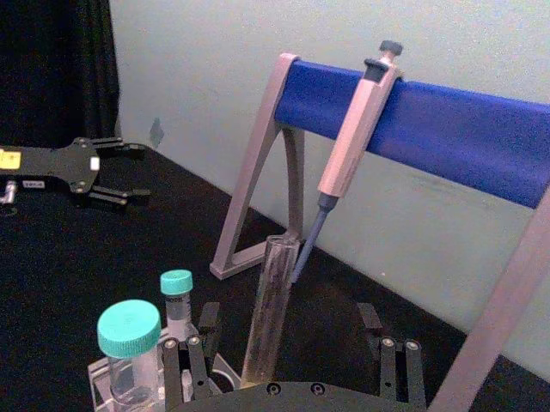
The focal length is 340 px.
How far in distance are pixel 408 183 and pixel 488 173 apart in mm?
171

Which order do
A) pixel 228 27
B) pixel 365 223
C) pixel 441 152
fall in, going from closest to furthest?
pixel 441 152 < pixel 365 223 < pixel 228 27

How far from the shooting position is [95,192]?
13.62 inches

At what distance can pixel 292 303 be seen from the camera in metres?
0.41

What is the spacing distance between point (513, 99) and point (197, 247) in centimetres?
40.2

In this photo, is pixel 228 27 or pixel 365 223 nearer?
pixel 365 223

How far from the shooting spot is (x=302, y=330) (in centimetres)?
37.3

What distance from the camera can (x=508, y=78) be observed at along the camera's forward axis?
32.0cm

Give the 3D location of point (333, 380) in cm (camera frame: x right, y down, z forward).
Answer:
(5.8, 16.6, 32.0)

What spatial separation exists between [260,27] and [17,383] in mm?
527

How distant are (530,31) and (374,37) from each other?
156 millimetres

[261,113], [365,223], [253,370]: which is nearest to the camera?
[253,370]

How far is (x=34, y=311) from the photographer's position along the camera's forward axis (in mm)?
346

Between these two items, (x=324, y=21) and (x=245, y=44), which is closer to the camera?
(x=324, y=21)

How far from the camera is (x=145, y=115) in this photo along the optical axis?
0.84 metres

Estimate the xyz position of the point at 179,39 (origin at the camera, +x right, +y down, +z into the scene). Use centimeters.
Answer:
(-18.8, -33.5, 67.6)

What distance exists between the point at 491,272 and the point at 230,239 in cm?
29.8

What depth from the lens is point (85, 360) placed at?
0.30 metres

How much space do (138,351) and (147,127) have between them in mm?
760

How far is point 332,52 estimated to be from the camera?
44.7 centimetres

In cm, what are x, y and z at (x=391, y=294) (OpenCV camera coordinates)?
(15.7, 11.7, 44.6)

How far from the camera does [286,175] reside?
559 millimetres

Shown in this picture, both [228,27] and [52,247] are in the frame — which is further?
[228,27]
